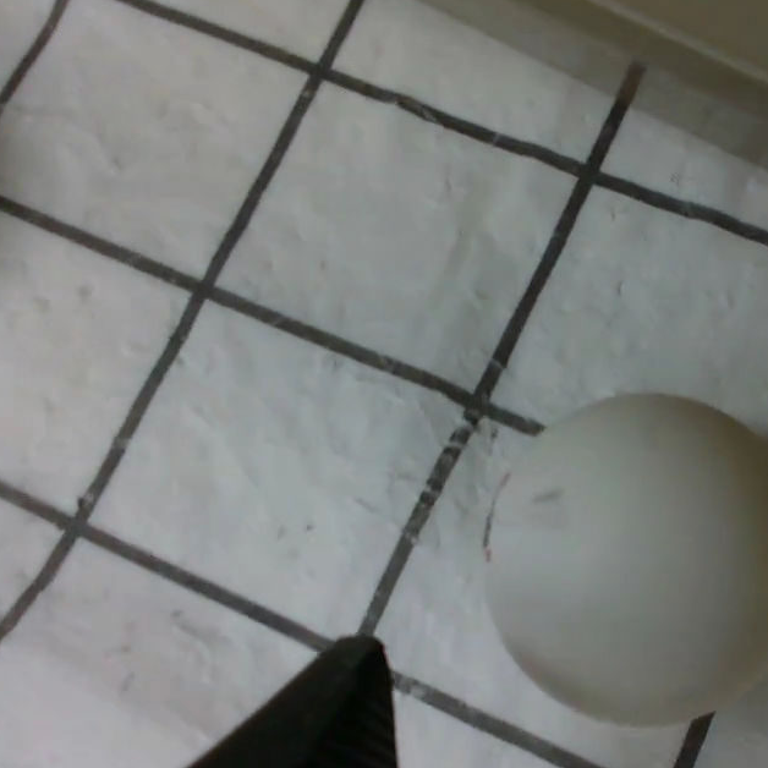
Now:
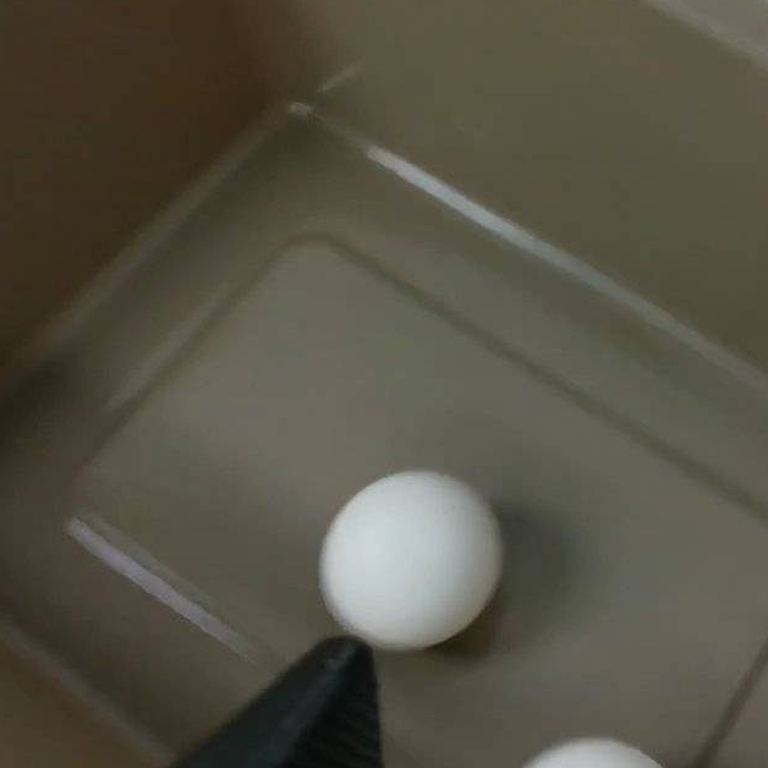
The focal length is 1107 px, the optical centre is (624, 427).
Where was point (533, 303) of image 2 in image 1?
out of view
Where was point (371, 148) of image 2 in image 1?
out of view
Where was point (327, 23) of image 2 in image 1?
out of view
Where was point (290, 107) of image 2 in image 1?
out of view
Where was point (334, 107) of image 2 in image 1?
out of view
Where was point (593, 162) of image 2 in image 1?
out of view
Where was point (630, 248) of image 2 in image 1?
out of view
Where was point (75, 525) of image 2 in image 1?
out of view
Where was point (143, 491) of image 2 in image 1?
out of view
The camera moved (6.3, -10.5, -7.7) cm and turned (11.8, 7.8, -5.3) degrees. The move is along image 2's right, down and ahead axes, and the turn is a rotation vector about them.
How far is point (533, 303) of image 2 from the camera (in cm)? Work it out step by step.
In image 1: out of view, so can't triangulate
Depth ≈ 31.9 cm
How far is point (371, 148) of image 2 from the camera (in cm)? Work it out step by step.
In image 1: out of view, so can't triangulate
Depth ≈ 33.6 cm
